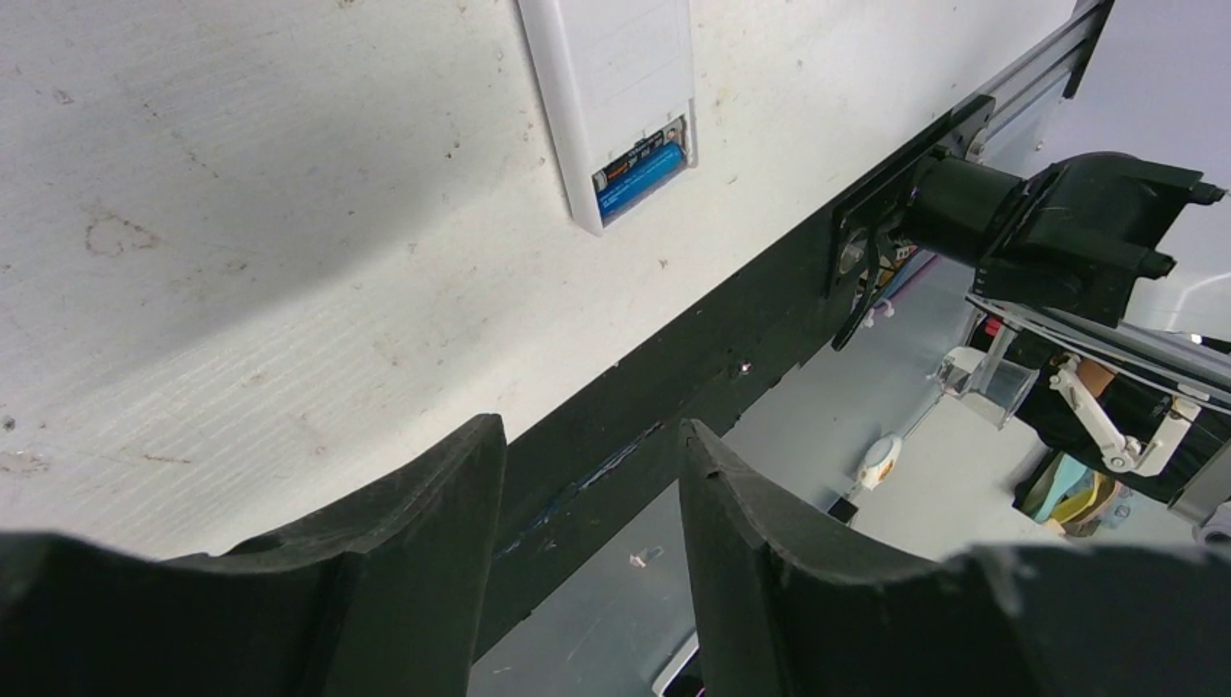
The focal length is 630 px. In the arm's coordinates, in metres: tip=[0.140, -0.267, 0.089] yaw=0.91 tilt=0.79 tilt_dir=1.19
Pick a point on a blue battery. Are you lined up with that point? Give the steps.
Blue battery: at (659, 163)
Going straight down, the gripper lands at: (414, 290)
Offset right in the image ≈ 0.094 m
Offset up in the image ≈ 0.019 m
Image right, in the arm's axes = (cos(yaw), sin(yaw)) = (cos(0.91), sin(0.91)) = (0.614, 0.790)
Image up, in the arm's axes = (-sin(yaw), cos(yaw)) = (-0.790, 0.614)
Move = offset right · image right + offset up · image up = 0.094 · (0.614, 0.790) + 0.019 · (-0.790, 0.614) = (0.043, 0.086) m
Target = tip + move = (0.140, -0.267) + (0.043, 0.086) = (0.183, -0.181) m
Length of the move = √(0.043² + 0.086²) = 0.096 m
Lined up (within 0.02 m)? 0.096 ≥ 0.02, so no
